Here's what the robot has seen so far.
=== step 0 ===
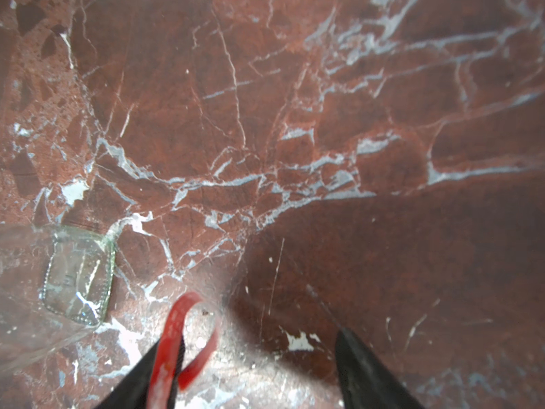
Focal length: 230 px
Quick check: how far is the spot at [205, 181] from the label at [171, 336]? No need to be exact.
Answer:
Roughly 70 millimeters.
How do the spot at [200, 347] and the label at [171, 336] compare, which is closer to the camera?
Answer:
The label at [171, 336].
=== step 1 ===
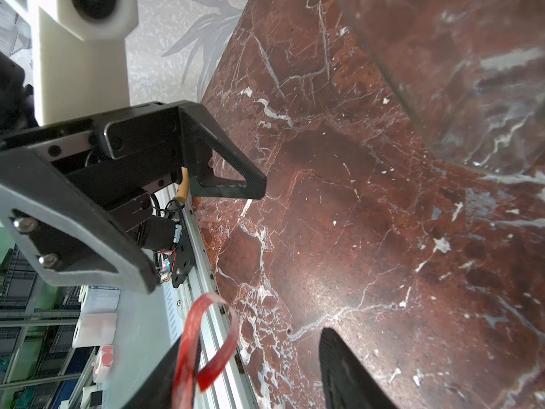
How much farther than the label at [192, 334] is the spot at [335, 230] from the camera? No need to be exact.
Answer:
Roughly 137 millimeters.
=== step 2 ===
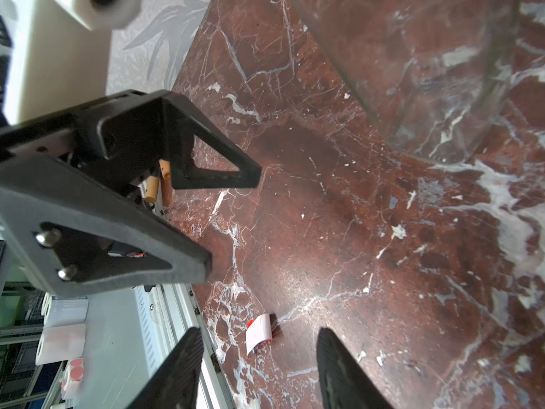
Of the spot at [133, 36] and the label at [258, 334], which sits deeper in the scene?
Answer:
The spot at [133, 36].
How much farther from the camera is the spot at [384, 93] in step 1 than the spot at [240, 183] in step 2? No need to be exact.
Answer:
54 millimeters.
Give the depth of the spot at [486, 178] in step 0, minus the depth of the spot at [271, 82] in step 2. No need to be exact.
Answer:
-204 millimeters.
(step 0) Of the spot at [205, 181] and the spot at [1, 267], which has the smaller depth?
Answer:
The spot at [205, 181].
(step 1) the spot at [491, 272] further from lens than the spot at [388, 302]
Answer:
No.
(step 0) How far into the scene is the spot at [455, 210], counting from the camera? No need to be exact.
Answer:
Roughly 102 millimeters.
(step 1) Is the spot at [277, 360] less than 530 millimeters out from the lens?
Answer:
Yes.
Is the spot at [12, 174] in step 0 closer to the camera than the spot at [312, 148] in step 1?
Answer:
Yes.
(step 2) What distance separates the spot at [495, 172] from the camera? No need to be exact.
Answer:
Roughly 147 millimeters.
